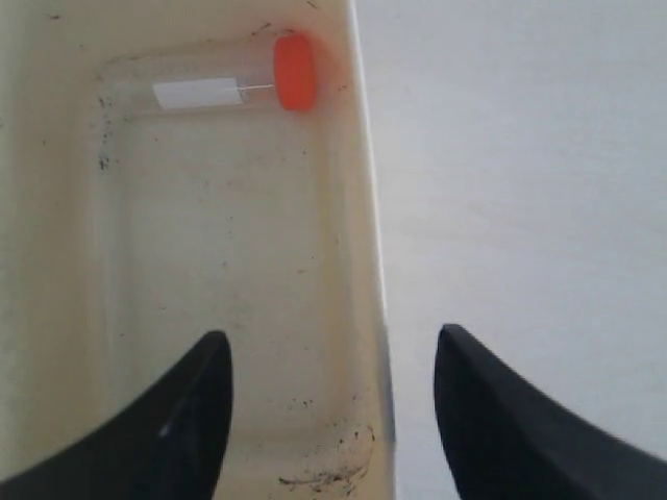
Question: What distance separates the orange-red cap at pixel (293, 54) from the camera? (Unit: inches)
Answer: 9.7

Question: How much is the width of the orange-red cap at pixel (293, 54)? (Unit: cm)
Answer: 2.0

